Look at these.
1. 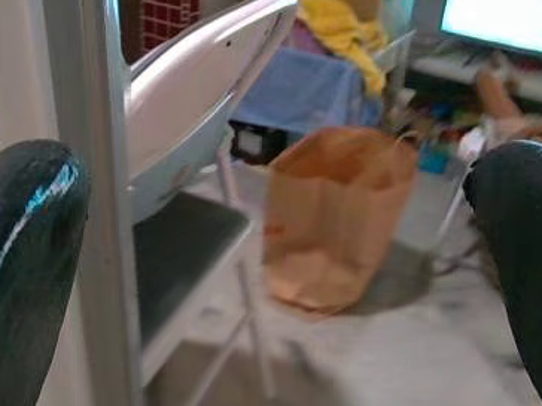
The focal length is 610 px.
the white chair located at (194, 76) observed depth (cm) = 56.6
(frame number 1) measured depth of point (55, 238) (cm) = 8.3
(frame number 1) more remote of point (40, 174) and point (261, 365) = point (261, 365)
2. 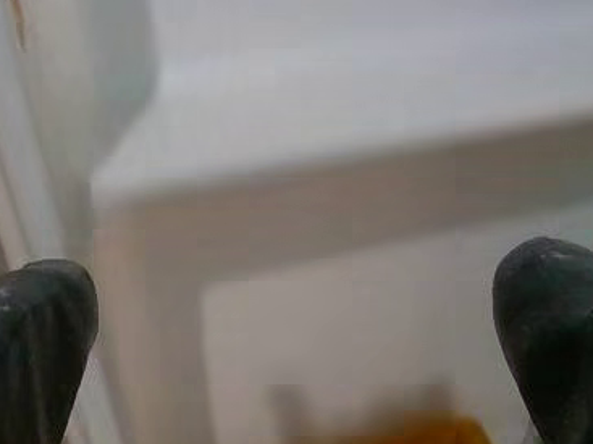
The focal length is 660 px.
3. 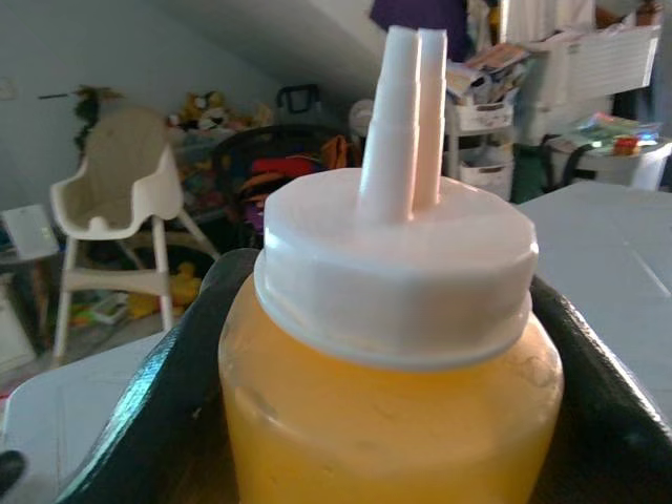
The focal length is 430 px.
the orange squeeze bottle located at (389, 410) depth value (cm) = 6.3
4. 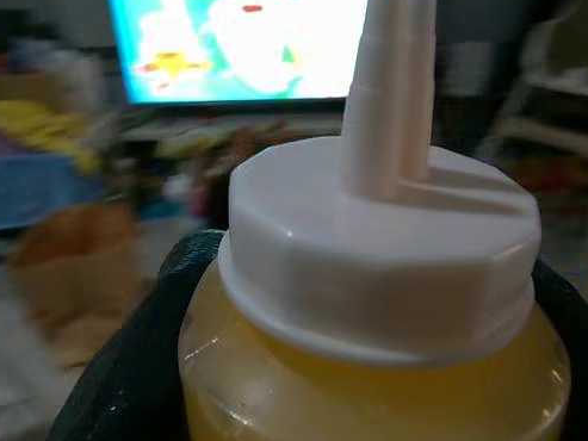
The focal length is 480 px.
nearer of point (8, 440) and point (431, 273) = point (431, 273)
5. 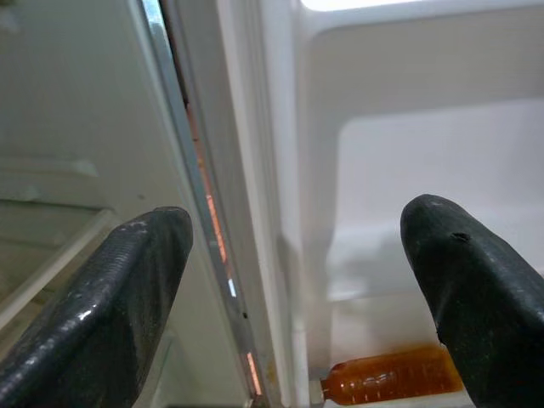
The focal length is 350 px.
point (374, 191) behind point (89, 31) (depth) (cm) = 7.2
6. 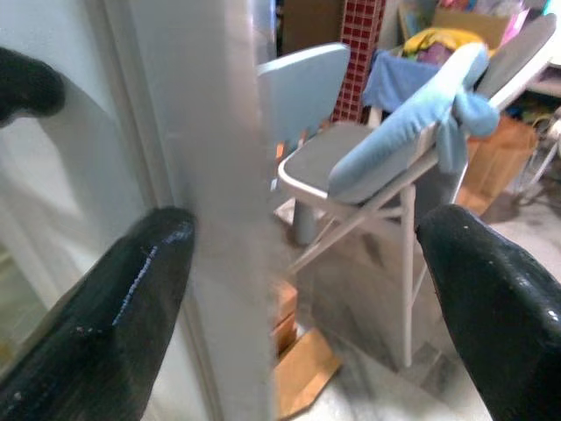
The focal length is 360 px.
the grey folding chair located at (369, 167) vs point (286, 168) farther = point (286, 168)
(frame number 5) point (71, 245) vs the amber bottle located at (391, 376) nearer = point (71, 245)
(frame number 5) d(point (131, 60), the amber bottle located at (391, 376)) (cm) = 48.5
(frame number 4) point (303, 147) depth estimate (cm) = 7.2
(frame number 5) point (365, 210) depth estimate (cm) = 31.3
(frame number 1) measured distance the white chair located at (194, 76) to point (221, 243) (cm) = 33.4
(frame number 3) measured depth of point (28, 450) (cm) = 25.7
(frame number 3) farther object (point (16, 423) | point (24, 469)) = point (16, 423)
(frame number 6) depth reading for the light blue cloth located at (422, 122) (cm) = 53.7
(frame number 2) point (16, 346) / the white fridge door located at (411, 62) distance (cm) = 22.7
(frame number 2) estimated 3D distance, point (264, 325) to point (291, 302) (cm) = 1.9
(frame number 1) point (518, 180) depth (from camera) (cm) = 9.3
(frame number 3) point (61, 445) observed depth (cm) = 25.7
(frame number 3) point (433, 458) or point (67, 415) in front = point (433, 458)
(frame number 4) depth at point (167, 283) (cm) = 6.5
